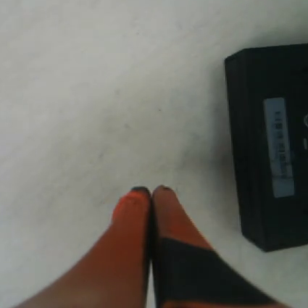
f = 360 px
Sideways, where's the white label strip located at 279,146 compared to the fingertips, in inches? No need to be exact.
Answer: right by 2 inches
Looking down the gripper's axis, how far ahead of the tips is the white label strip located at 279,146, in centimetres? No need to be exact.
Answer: 3 centimetres
